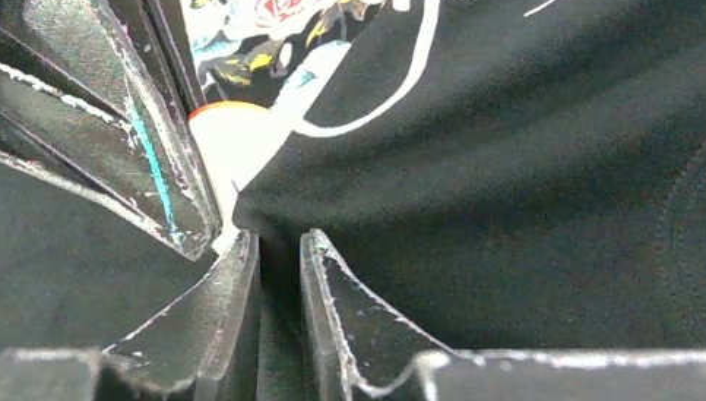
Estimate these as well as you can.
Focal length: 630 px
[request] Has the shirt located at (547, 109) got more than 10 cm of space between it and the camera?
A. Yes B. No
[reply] A.
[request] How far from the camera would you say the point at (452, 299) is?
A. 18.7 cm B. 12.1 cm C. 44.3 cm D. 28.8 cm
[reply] A.
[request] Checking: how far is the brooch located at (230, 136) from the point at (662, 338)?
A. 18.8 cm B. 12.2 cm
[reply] B.
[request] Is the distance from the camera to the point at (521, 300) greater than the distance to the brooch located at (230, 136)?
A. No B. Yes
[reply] B.
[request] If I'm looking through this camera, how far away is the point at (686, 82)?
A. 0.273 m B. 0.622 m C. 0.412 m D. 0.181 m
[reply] D.
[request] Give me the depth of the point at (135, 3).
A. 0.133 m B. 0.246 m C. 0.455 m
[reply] A.
